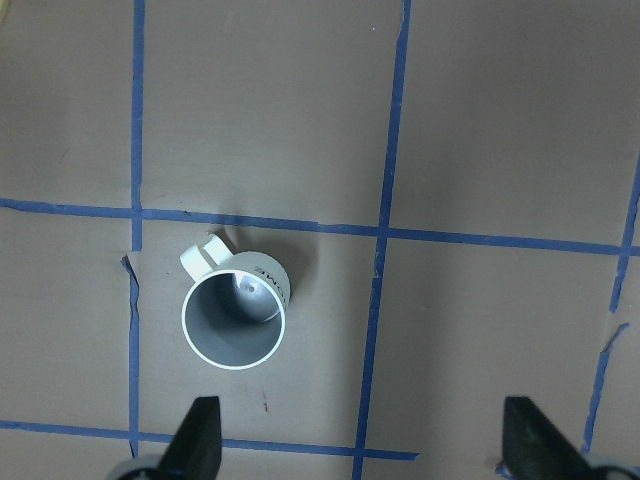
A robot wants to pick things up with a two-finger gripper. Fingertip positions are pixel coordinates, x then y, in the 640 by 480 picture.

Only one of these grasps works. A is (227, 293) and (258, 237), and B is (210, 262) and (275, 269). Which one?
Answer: A

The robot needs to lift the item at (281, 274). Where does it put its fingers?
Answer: [[197, 268], [296, 306]]

